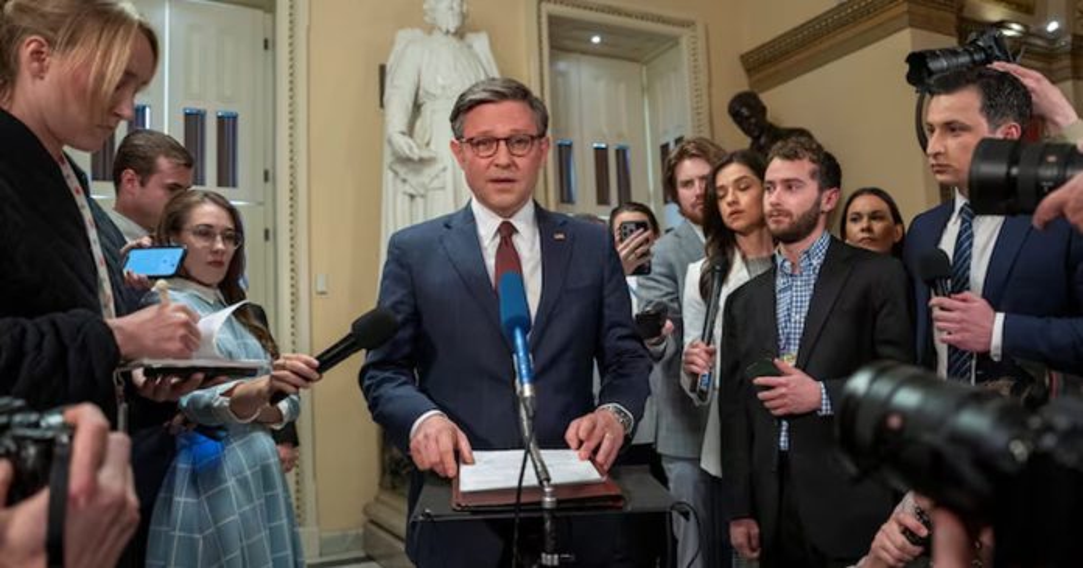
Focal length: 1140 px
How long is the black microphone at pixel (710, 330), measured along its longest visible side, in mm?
Approx. 319 millimetres

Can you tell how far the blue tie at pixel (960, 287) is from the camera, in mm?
Approx. 2172 millimetres

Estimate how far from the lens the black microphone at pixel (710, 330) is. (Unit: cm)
Approx. 259.8 centimetres

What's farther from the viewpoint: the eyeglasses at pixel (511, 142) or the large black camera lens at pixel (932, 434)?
The eyeglasses

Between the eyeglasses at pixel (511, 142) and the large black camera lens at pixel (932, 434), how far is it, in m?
Approx. 1.072 metres

